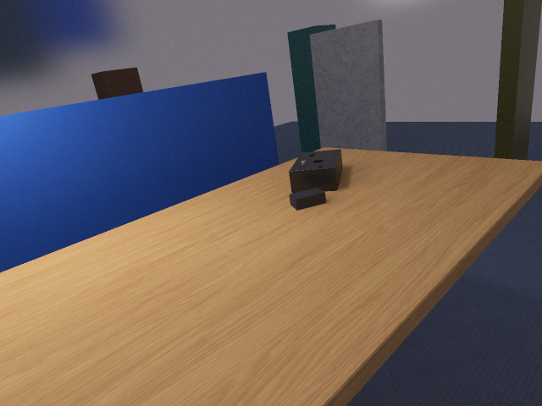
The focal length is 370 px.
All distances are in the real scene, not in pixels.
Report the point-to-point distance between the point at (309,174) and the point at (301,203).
Approx. 11.7 cm.

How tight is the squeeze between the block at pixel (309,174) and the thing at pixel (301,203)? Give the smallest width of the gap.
Approx. 4.4 cm.

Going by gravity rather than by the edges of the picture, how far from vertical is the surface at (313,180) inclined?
Approx. 0°.

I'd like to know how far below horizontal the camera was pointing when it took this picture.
Approx. 20°.

